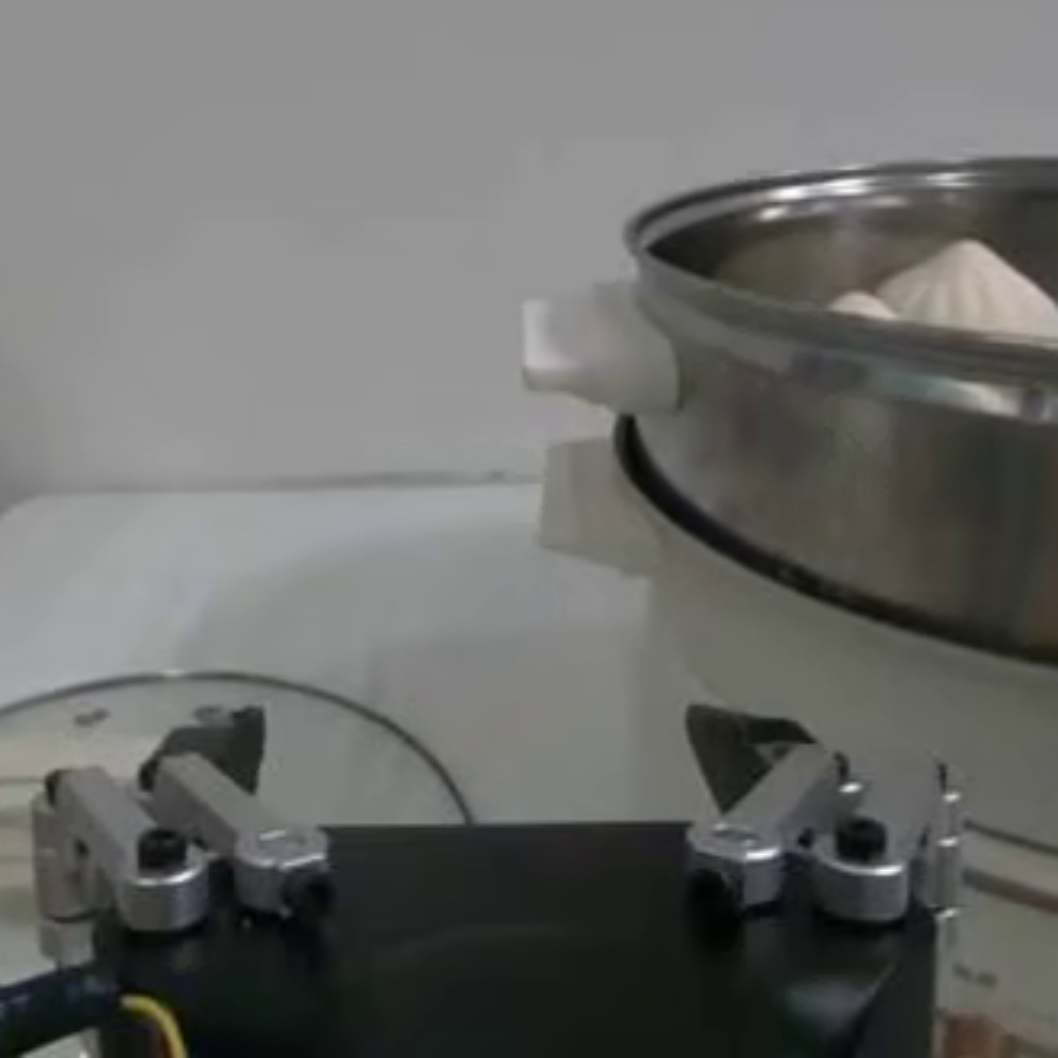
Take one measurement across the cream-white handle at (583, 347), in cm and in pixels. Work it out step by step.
Actual size ≈ 4.6 cm
Edges: (524, 347), (671, 347)
Apparent size = 671 - 524 = 147 px
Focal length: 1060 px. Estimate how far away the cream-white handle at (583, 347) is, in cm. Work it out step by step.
Distance from the camera = focal length × actual size / apparent size = 1060 × 4.6 / 147 = 33.2 cm
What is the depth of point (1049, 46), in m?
0.579
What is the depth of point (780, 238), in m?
0.422
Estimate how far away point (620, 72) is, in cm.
60.6
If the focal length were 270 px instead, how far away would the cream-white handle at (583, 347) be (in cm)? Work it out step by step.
Distance from the camera = focal length × actual size / apparent size = 270 × 4.6 / 147 = 8.4 cm
